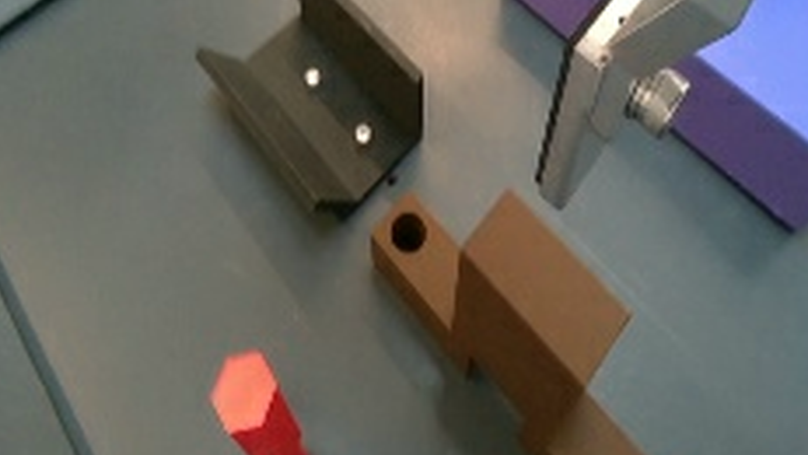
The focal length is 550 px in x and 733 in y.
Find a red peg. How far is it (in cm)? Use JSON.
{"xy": [264, 418], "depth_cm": 19.0}
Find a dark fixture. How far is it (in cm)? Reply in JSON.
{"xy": [316, 110], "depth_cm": 36.3}
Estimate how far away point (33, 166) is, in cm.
35.1
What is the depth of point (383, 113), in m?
0.361
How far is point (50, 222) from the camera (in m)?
0.334
